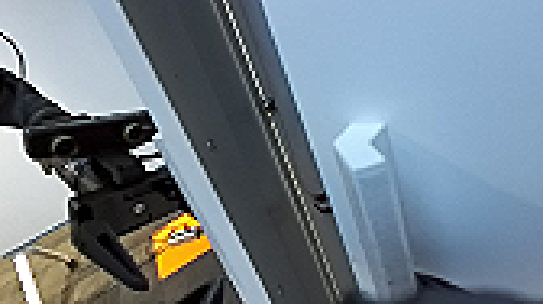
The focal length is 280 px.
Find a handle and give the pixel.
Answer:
(376, 211)

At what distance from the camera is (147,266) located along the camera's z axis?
1.86 meters

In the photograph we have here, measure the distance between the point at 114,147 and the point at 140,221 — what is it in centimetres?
6.9

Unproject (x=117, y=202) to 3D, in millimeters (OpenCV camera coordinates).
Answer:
(-117, 38, 226)

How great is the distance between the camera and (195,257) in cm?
176.5

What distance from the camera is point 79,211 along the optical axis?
8.28 inches

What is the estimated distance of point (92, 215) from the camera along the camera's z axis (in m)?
0.22

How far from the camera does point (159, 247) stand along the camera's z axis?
1.99m

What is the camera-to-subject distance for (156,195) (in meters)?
0.24

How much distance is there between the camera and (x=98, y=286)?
188.2 cm

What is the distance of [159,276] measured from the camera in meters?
1.75

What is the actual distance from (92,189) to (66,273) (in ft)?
8.27

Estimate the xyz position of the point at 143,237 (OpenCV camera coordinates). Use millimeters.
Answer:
(-925, 642, 2172)
